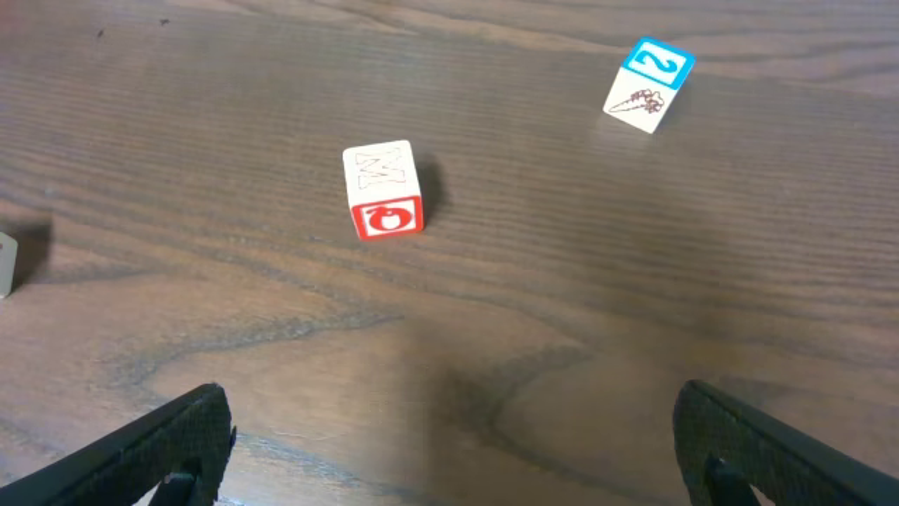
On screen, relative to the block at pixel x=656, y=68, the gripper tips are lower.
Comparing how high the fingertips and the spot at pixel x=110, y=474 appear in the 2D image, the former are higher.
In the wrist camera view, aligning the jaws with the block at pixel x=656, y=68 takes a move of 0.10 m to the right and 0.06 m up.
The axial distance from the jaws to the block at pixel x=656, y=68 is 0.17 m.
